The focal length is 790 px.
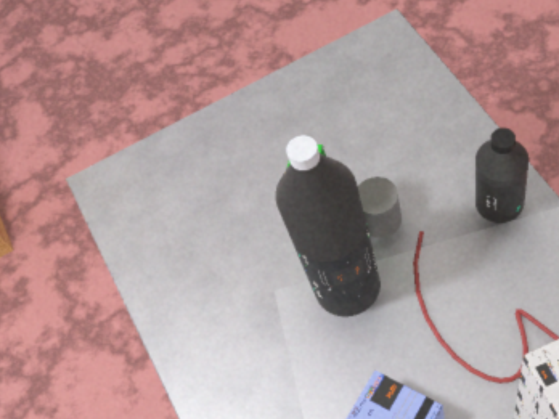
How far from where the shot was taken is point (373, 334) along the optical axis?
986 millimetres

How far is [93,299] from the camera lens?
1.85m

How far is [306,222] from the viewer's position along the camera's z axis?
81.4 cm

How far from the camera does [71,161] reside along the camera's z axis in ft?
6.82

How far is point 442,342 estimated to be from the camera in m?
0.95

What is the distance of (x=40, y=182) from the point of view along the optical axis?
81.25 inches

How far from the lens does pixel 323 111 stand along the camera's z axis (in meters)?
1.19

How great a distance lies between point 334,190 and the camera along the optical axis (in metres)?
0.80

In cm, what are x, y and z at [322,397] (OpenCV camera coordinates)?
(5.2, 23.2, 95.9)

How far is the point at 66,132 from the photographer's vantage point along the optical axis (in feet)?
7.00
